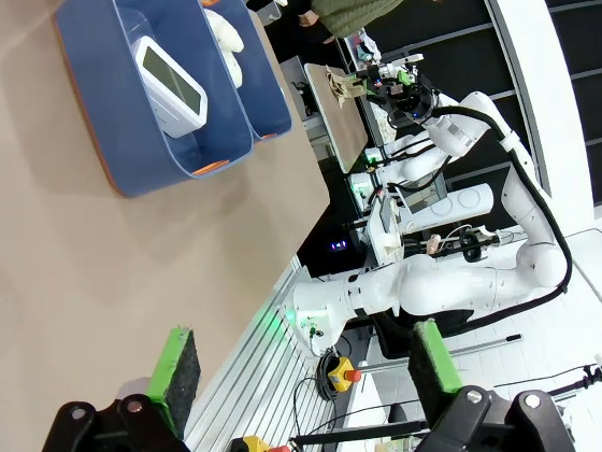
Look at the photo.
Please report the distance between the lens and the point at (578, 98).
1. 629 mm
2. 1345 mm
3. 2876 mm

3

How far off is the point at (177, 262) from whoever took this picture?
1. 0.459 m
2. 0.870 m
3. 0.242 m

1

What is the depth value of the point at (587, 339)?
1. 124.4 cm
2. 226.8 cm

2

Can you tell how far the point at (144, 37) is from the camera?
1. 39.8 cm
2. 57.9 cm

1

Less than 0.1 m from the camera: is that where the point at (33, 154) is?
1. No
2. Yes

1

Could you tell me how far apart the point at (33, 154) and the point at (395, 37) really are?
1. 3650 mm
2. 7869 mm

1

